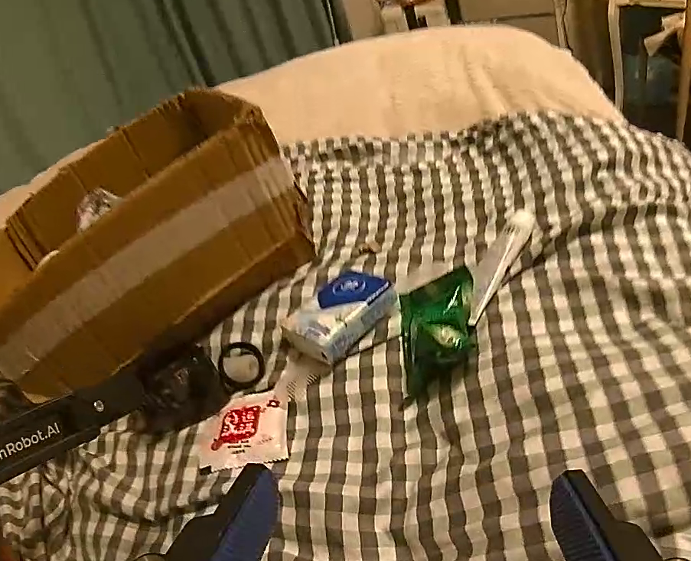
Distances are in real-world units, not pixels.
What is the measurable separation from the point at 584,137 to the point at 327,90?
0.363 meters

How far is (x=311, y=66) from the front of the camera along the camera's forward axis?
70.1cm

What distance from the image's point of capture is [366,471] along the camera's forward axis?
0.835 ft

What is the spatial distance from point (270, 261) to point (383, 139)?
21.9 cm

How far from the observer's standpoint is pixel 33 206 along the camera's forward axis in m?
0.435

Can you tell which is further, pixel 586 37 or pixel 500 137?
pixel 586 37

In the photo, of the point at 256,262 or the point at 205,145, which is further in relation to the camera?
the point at 256,262

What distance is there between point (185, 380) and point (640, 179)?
40.1 cm

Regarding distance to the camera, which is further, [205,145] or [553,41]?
[553,41]

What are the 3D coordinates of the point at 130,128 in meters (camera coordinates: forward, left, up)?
(0.469, 0.241, 0.174)

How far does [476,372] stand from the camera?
268 millimetres

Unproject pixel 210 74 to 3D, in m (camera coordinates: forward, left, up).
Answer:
(2.408, 0.780, 1.167)

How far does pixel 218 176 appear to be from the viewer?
1.069 ft

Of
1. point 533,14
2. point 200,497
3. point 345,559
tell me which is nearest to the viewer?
point 345,559

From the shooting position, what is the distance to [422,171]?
1.547ft

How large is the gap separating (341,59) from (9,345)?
0.605m

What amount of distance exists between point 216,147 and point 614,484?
314mm

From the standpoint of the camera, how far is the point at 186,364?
0.328 meters

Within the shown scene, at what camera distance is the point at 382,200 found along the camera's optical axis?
1.526 ft

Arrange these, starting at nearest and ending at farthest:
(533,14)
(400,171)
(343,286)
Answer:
(343,286) → (400,171) → (533,14)

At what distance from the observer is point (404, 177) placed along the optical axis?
0.478 m

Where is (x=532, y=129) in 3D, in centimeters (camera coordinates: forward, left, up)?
(41.7, -17.4, 15.2)

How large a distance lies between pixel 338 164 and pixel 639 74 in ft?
6.095
